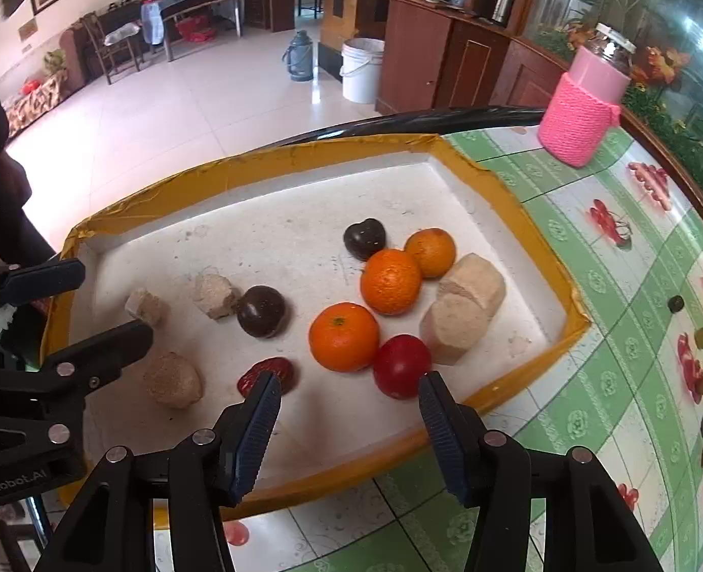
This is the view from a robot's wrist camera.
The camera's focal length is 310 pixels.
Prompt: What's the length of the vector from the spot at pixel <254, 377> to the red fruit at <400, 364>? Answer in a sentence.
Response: Going straight from the spot at pixel <254, 377> to the red fruit at <400, 364> covers 7.0 cm.

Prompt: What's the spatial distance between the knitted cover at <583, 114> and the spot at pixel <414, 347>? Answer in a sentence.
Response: The spot at pixel <414, 347> lies at a distance from the knitted cover at <583, 114> of about 31.5 cm.

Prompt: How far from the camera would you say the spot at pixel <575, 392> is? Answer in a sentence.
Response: The image puts the spot at pixel <575, 392> at a depth of 15.9 cm.

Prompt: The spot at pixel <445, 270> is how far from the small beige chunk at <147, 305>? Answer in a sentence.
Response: A string stretched from the small beige chunk at <147, 305> to the spot at pixel <445, 270> would measure 17.3 cm.

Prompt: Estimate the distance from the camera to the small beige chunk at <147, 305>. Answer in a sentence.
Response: The small beige chunk at <147, 305> sits 15.1 cm from the camera.

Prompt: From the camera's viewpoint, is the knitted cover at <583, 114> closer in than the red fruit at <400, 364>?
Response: no

